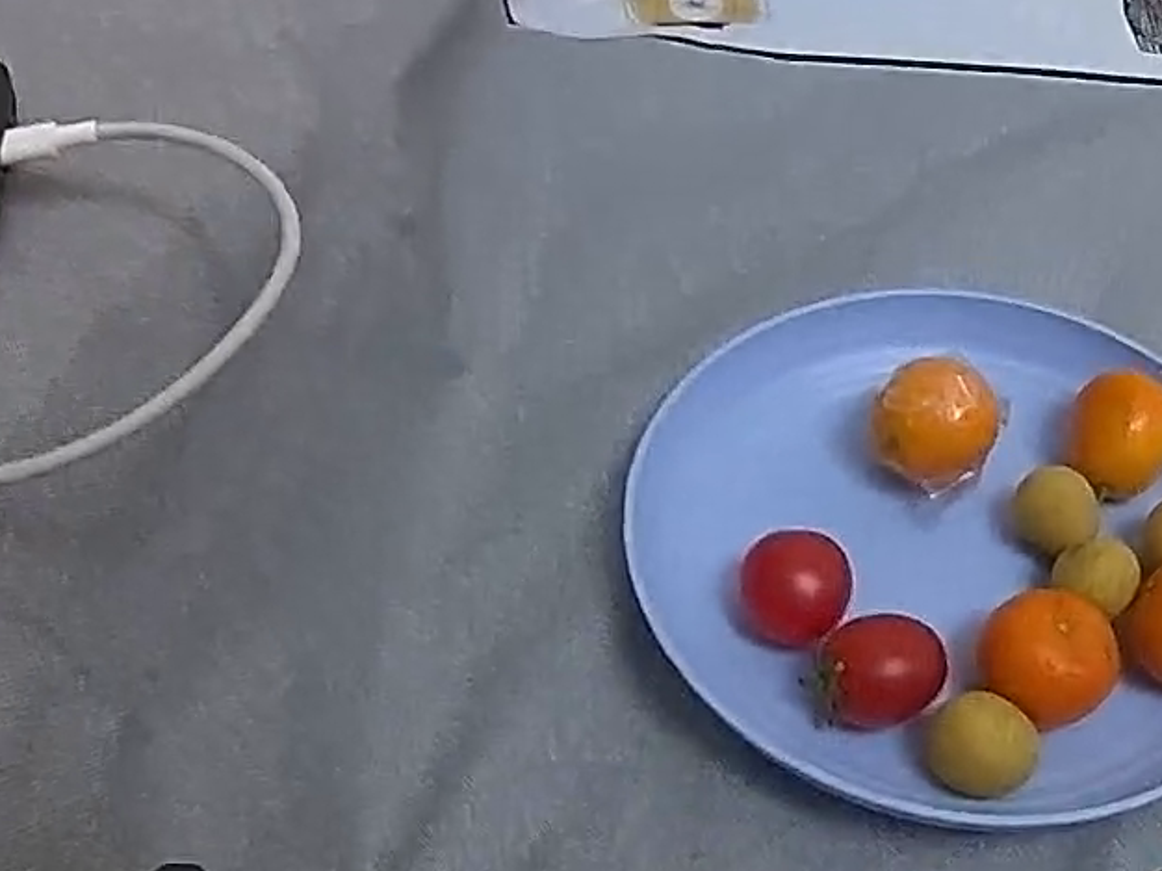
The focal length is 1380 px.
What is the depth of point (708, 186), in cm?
52.0
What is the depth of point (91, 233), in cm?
28.6
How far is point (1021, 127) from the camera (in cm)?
54.8
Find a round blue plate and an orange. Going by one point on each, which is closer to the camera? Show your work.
Round blue plate: pixel (754, 441), depth ≈ 42.1 cm
Orange: pixel (1044, 650), depth ≈ 34.9 cm
Depths: 34.9 < 42.1
Closer to the camera: orange
